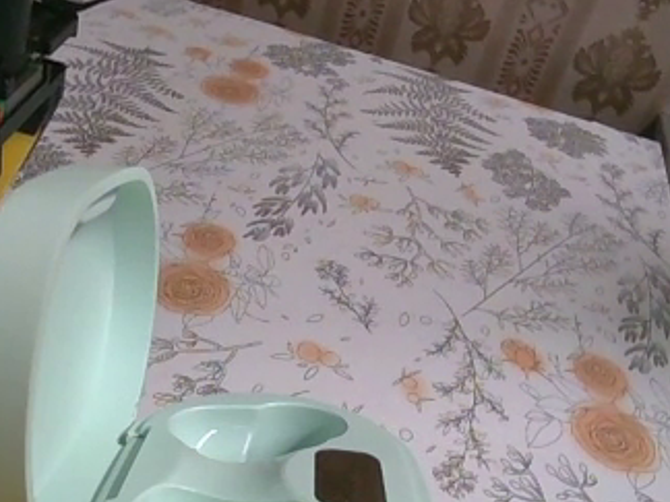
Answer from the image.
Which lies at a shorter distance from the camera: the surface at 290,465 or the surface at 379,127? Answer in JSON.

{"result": "surface at 290,465"}

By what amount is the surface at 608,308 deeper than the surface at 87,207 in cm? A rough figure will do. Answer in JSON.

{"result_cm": 37}

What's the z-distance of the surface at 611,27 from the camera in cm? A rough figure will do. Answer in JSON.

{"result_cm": 67}

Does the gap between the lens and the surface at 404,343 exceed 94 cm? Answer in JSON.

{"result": false}

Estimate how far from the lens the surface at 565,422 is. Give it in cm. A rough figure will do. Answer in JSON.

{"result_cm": 37}

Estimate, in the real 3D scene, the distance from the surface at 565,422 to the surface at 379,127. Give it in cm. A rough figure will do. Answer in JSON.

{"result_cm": 26}

